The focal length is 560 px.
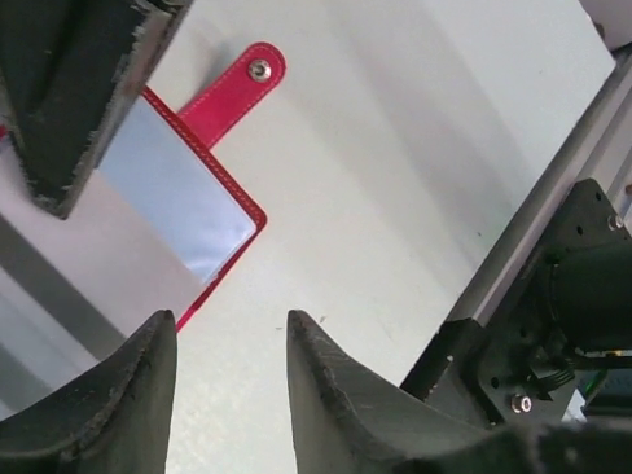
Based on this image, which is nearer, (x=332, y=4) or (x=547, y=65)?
(x=332, y=4)

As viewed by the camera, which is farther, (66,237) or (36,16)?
(66,237)

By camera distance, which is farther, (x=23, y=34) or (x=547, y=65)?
(x=547, y=65)

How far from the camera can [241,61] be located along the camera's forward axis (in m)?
0.25

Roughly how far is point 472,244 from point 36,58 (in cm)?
26.4

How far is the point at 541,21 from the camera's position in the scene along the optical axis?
45.3 cm

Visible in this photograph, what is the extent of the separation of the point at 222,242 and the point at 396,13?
0.20 metres

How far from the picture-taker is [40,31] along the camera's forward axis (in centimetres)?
15.0

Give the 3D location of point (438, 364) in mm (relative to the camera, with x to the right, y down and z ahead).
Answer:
(64, 68, 306)

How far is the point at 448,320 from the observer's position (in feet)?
1.07

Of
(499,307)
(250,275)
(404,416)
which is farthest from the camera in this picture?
(499,307)

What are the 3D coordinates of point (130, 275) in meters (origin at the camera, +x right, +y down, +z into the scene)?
(-0.069, 0.014, 0.198)

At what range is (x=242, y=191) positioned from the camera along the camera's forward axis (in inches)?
9.87

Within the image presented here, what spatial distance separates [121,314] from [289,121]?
0.14m

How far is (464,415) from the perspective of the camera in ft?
1.01

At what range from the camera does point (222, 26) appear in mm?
270

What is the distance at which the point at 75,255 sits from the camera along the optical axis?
0.19 m

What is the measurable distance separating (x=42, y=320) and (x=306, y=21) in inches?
8.32

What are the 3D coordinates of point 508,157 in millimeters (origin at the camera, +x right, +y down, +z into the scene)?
(123, -52, 387)

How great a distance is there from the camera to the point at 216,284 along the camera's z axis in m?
0.24

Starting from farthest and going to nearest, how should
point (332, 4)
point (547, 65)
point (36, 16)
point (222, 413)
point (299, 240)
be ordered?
point (547, 65) → point (332, 4) → point (299, 240) → point (222, 413) → point (36, 16)

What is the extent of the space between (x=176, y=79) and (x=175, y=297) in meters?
0.10

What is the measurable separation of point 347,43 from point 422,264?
0.13 m
